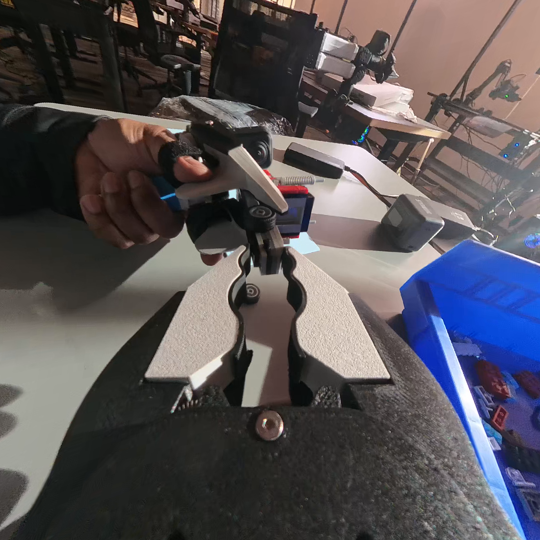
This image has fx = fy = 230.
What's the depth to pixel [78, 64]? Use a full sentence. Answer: The distance between the lens and pixel [78, 64] is 303.7 cm.
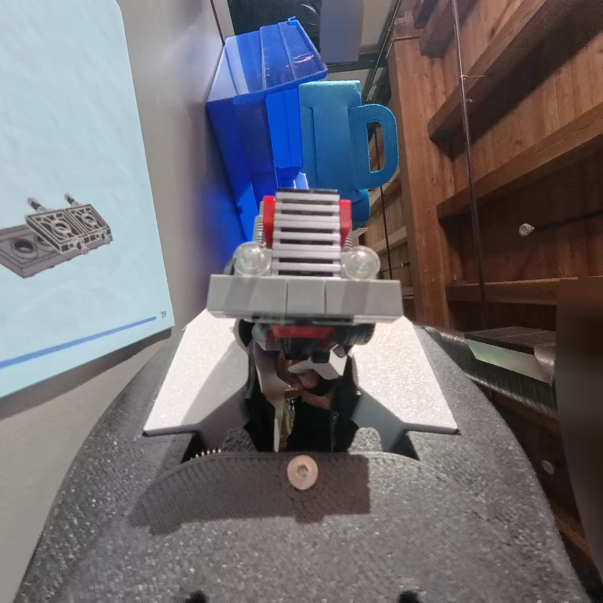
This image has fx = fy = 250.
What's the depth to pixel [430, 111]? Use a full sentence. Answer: The distance between the lens and pixel [430, 111] is 380.2 cm.
